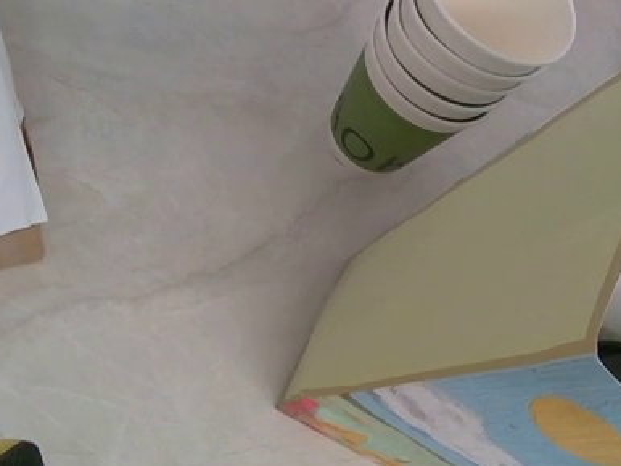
- Please tell me the depth of pixel (454, 40) as seen from the camera. No need to be exact. Tell me briefly.
- Roughly 0.30 m from the viewpoint.
- what is distance of the bag at (489, 264) to the camera
No need to be exact. Tell me briefly.
- Maybe 0.21 m.
- Compared with pixel (195, 441), is pixel (533, 161) farther from the camera?
- No
